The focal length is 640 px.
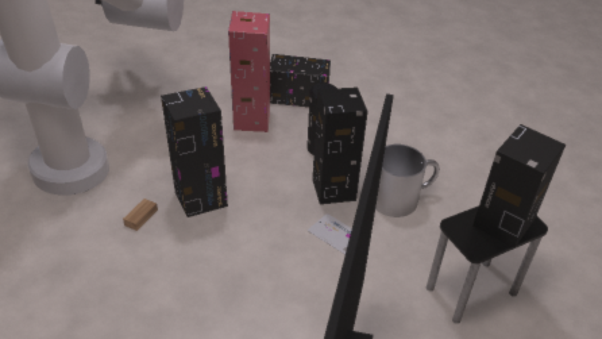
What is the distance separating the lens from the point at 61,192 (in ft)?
3.62

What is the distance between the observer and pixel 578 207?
1135mm

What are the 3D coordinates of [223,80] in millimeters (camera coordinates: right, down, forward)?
(-157, -183, 1391)

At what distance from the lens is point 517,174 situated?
788mm

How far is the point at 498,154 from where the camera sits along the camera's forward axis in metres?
0.79

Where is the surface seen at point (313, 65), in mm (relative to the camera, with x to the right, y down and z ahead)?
(29, -205, 1307)

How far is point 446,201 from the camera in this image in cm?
113.4

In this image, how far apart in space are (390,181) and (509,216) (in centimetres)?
26.2

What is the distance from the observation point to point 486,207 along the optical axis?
33.31 inches

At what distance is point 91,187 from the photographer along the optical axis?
111.9 centimetres

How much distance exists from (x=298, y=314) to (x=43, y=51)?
1.698 feet

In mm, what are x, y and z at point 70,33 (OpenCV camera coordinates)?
(-494, -292, 1499)

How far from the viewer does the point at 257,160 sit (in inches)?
47.29

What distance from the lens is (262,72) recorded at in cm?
117.8
